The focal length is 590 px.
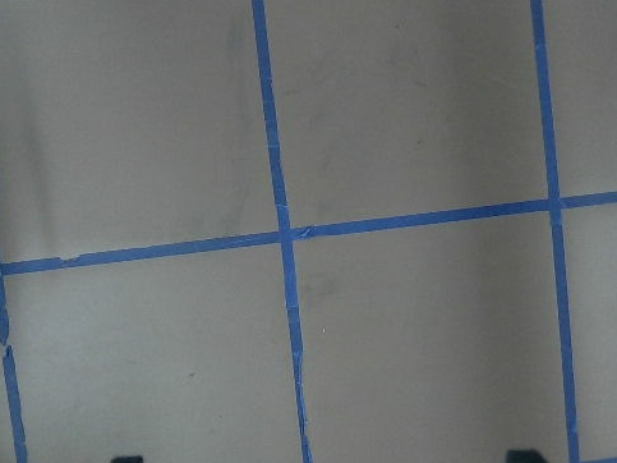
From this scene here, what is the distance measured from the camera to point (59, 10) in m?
0.480

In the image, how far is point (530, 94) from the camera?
0.522 metres

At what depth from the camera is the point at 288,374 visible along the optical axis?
50.6 cm

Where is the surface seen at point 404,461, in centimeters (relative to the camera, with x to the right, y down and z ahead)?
(8.4, 20.2, 51.8)

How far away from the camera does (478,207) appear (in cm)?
52.0

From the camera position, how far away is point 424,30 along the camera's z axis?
511mm

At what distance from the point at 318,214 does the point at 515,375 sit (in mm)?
224

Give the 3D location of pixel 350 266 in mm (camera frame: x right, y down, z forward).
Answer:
(36, 30, 510)

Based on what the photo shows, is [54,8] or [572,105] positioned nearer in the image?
[54,8]

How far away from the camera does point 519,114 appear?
0.521m

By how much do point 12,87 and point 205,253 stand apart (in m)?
0.208

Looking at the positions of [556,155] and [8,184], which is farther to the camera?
[556,155]

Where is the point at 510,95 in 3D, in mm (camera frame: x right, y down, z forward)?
(172, -116, 520)

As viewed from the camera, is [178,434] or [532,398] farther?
[532,398]

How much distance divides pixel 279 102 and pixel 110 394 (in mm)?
285

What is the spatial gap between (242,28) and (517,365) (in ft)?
1.225

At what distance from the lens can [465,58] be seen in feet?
1.691

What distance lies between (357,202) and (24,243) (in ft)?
0.919

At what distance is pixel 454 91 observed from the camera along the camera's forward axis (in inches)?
20.28

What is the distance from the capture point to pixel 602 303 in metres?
0.533

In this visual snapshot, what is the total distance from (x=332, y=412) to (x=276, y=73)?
11.52 inches
